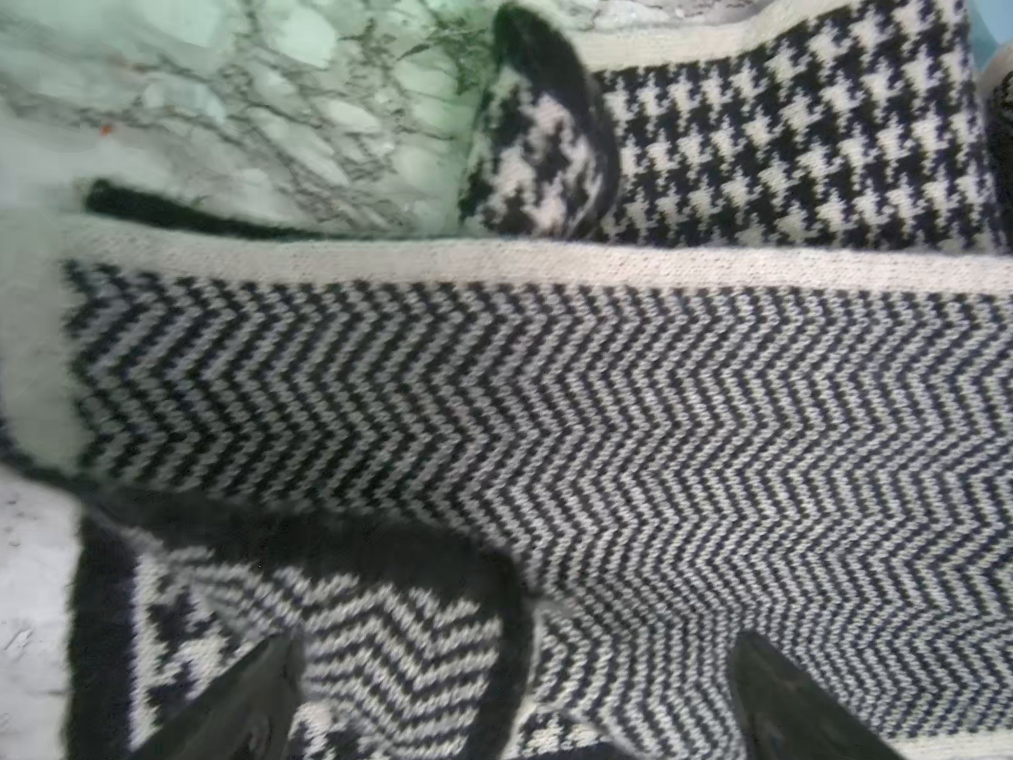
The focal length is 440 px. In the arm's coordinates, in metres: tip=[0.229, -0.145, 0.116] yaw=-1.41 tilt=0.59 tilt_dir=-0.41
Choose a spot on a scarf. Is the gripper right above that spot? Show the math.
Scarf: pixel (620, 407)
Going straight down, the gripper lands at: (438, 549)
Error right in the picture ~ 0.070 m
Error up in the picture ~ 0.048 m
Picture right, in the arm's axes = (cos(yaw), sin(yaw)) = (cos(-1.41), sin(-1.41)) = (0.160, -0.987)
Picture up, in the arm's axes = (-sin(yaw), cos(yaw)) = (0.987, 0.160)
Move = error right * picture right + error up * picture up = 0.070 * (0.160, -0.987) + 0.048 * (0.987, 0.160) = (0.059, -0.061) m
Goal = tip + move = (0.229, -0.145) + (0.059, -0.061) = (0.288, -0.206) m
Distance to move = sqrt(0.059**2 + (-0.061)**2) = 0.085 m
Lined up (within 0.02 m)? 0.085 >= 0.02, so no
